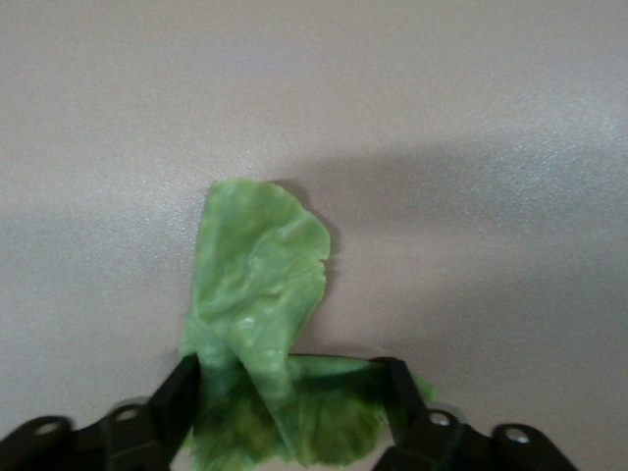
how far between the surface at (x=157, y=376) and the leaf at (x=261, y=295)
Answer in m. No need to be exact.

Approx. 0.06 meters

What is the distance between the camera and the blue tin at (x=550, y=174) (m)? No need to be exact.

Not in the image

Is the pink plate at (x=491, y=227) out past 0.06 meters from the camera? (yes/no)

No pink plate in view

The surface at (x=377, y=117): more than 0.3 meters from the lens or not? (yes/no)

No

